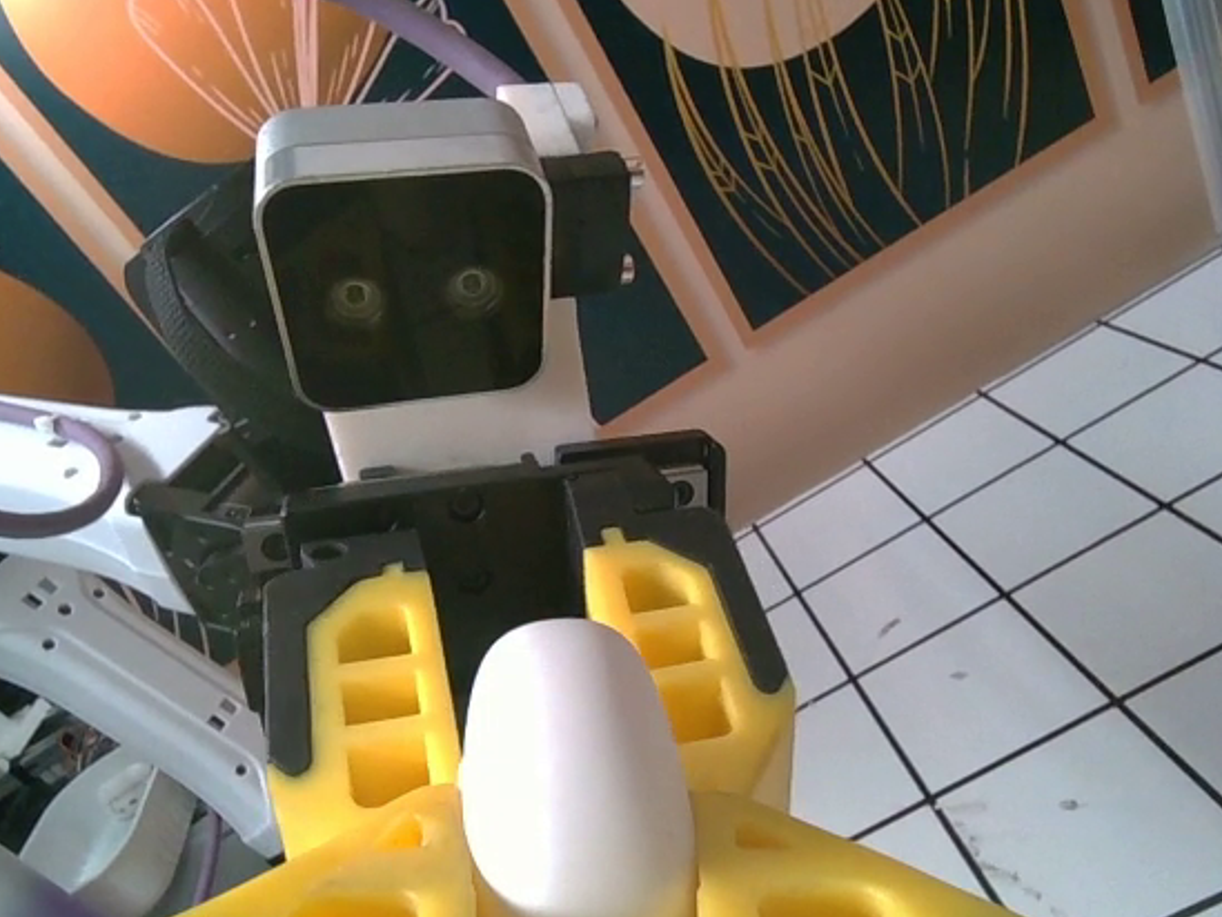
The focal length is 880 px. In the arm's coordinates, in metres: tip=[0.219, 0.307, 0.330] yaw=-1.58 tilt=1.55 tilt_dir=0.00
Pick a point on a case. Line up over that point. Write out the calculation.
Case: at (575, 804)
Going straight down, the gripper lands at: (588, 847)
Gap right in the picture ≈ 0.008 m
Gap up in the picture ≈ -0.012 m (measured in the arm's xy plane; from this camera angle, the point appears above the landing spot)
Picture right, in the arm's axes = (cos(yaw), sin(yaw)) = (cos(-1.58), sin(-1.58)) = (-0.009, -1.000)
Picture up, in the arm's axes = (-sin(yaw), cos(yaw)) = (1.000, -0.009)
Move = gap right * picture right + gap up * picture up = 0.008 * (-0.009, -1.000) + (-0.012) * (1.000, -0.009) = (-0.012, -0.008) m
Target = tip + move = (0.219, 0.307) + (-0.012, -0.008) = (0.207, 0.299) m
Length of the move = sqrt((-0.012)^2 + (-0.008)^2) = 0.014 m
Lined up before the move (within 0.02 m)? 0.014 < 0.02, so yes
